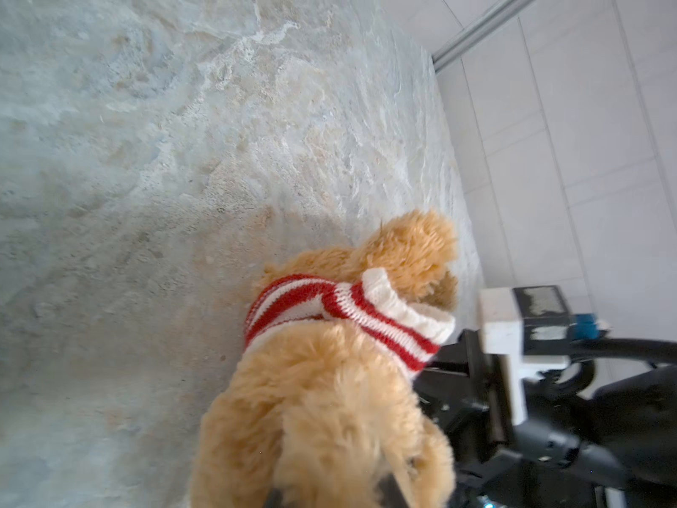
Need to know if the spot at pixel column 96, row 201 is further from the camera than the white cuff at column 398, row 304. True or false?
True.
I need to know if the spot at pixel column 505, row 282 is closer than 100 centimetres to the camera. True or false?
True.
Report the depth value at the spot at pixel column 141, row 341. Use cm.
17.2 centimetres or so.
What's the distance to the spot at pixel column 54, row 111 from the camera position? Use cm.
It's roughly 17.1 centimetres from the lens.
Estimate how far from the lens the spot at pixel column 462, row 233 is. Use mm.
Its depth is about 611 millimetres.
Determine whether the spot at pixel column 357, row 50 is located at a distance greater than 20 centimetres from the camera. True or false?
True.
